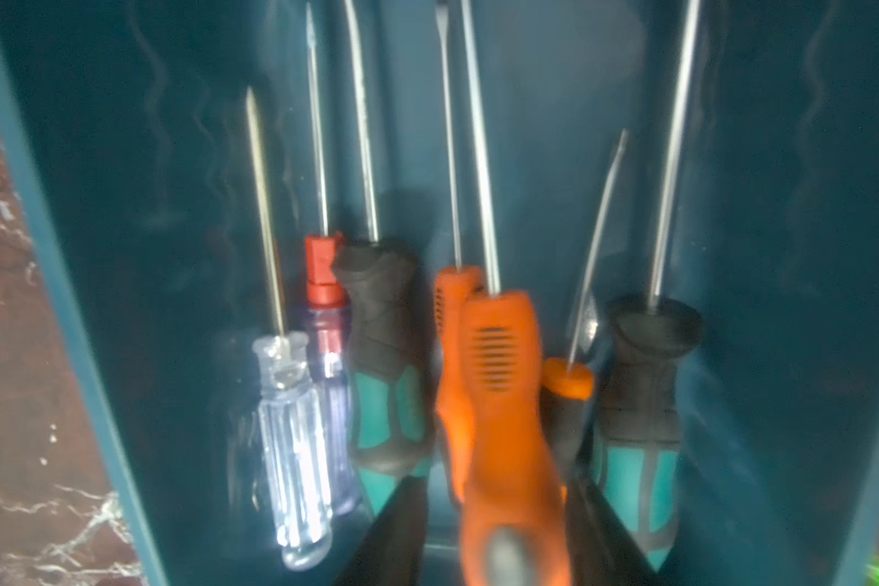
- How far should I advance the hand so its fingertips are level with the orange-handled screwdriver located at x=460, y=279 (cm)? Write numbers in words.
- Four centimetres.
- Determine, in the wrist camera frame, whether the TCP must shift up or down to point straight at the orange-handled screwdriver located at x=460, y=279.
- Up.
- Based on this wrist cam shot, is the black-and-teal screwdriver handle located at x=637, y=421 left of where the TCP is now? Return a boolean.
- False
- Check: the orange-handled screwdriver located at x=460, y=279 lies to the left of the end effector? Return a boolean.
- True
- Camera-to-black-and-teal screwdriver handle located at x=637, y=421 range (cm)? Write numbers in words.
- Twelve centimetres.
